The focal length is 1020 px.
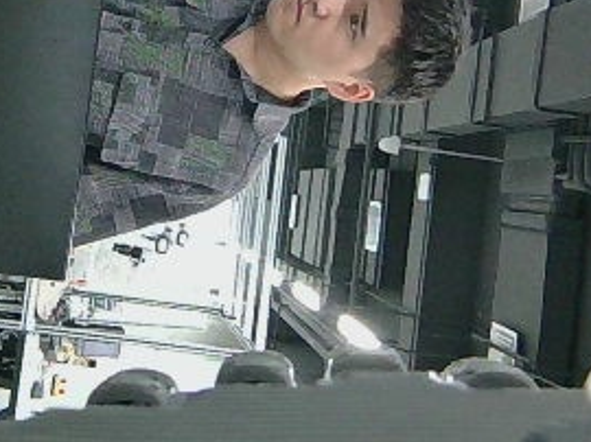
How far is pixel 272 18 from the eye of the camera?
47.17 inches

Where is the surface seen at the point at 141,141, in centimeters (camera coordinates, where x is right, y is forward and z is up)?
(-18.8, 123.1, 9.7)

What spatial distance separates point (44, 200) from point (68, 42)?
0.125 m

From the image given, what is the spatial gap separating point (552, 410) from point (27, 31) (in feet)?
2.300

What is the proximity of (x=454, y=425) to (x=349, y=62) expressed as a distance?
1053 millimetres

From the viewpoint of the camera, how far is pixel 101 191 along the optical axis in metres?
1.246

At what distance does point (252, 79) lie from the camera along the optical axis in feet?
4.144

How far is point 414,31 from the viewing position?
1.120 meters

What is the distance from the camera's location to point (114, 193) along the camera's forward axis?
125.3 cm

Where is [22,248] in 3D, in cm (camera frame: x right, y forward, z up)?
(-21.3, 78.6, -2.2)

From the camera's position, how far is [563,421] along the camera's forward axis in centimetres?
11.6

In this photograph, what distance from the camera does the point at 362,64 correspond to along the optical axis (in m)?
1.150

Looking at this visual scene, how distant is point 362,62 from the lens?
114.7 cm

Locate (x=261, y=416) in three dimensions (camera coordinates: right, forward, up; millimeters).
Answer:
(-4, 117, -22)

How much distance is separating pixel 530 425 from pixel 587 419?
0.058 ft

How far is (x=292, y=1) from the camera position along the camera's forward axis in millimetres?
1170
